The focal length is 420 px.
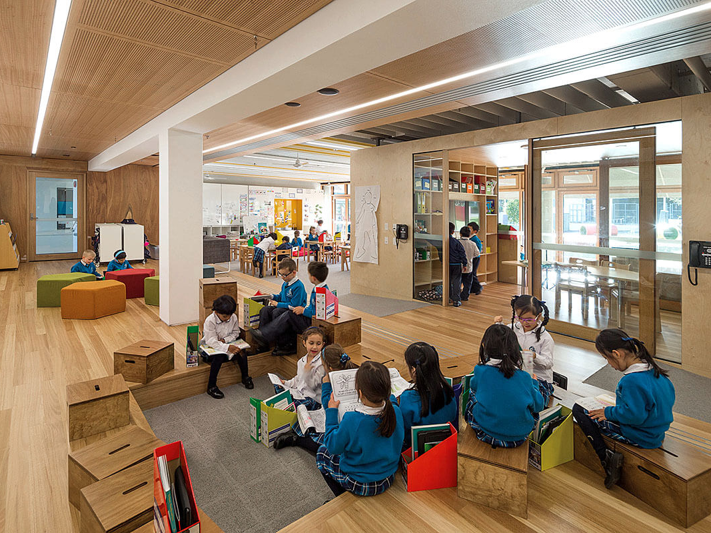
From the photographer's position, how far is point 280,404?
10.3 ft

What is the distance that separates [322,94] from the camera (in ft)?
14.7

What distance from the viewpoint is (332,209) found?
19729mm

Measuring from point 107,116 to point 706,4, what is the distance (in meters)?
6.65

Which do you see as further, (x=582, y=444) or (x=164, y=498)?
(x=582, y=444)

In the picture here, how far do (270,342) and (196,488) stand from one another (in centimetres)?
193

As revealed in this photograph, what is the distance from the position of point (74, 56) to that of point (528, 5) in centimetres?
376

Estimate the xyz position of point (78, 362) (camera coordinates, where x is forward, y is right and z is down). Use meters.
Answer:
(4.21, -2.75, 0.95)

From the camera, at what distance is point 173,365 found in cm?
393

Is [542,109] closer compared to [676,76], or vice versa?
[676,76]

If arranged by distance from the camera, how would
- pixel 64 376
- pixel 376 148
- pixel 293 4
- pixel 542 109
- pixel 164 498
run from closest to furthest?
pixel 164 498
pixel 293 4
pixel 64 376
pixel 542 109
pixel 376 148

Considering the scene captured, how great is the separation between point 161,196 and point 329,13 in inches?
145

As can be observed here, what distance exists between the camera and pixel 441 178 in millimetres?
6847

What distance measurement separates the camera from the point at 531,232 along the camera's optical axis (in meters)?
5.54

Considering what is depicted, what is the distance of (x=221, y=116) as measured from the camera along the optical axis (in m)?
4.69

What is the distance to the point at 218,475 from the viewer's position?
2.67m

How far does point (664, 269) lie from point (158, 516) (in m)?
4.90

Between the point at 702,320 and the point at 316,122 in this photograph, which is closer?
the point at 702,320

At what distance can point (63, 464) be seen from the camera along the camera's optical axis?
2.63m

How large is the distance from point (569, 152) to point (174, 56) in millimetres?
4408

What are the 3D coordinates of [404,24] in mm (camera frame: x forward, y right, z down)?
(2476, 290, -1419)

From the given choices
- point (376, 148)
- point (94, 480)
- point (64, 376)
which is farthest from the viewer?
point (376, 148)

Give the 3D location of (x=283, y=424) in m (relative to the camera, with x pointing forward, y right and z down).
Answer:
(3.03, -0.51, 1.13)
